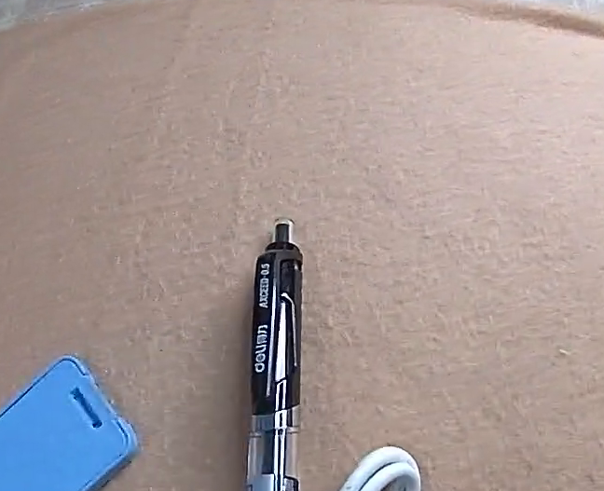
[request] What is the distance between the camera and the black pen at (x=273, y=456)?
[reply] I'd estimate 12.1 cm.
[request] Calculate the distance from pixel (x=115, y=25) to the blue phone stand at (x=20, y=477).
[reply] 18.5 cm
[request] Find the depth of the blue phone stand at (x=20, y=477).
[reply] 13.3 cm from the camera.
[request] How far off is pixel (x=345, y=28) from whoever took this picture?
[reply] It's about 21.3 cm away.
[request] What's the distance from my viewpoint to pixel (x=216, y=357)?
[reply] Pixel (x=216, y=357) sits about 15.0 cm away.
